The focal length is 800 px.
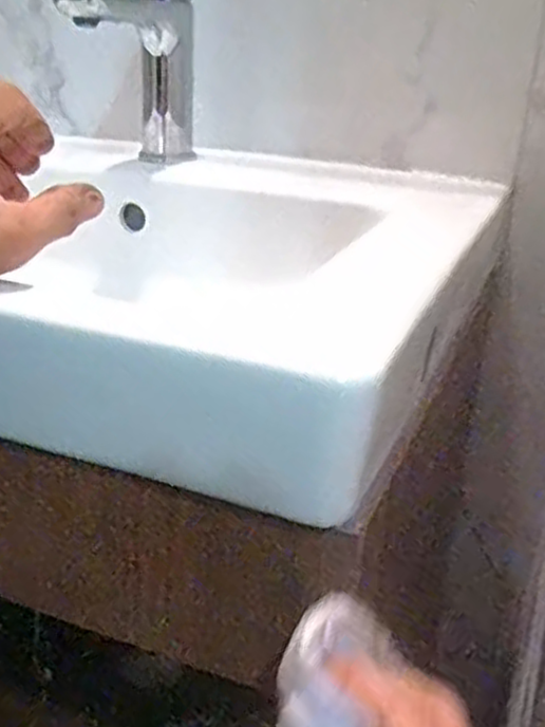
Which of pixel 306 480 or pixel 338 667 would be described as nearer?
pixel 338 667

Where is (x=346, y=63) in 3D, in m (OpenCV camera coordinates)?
(0.062, -0.252, 0.674)

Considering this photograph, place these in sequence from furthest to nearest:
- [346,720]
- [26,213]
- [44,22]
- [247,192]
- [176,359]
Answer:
[44,22]
[247,192]
[26,213]
[176,359]
[346,720]

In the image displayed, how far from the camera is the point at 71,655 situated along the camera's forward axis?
0.812 meters

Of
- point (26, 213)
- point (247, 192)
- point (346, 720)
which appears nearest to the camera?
point (346, 720)

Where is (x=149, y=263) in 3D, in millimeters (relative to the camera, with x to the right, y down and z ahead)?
(-100, -81, 644)

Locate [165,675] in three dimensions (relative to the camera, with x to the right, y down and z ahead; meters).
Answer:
(-0.113, 0.329, 0.834)

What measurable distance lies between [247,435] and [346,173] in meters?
0.365

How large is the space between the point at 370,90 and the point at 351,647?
51.1cm

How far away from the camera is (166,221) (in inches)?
24.70

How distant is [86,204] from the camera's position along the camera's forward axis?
0.368m

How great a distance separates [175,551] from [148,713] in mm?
170

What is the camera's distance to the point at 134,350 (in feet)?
0.999

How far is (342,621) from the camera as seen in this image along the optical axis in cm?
28.6

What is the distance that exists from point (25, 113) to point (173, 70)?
30.6cm

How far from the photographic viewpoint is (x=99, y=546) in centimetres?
80.8

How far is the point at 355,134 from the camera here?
0.689 meters

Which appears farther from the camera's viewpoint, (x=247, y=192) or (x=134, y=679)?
(x=134, y=679)

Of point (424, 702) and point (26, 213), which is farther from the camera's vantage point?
point (26, 213)

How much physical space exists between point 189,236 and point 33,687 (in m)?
0.492

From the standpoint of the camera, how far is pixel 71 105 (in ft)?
2.457

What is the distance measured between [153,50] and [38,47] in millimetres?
191

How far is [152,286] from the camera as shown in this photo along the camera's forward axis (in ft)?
2.146
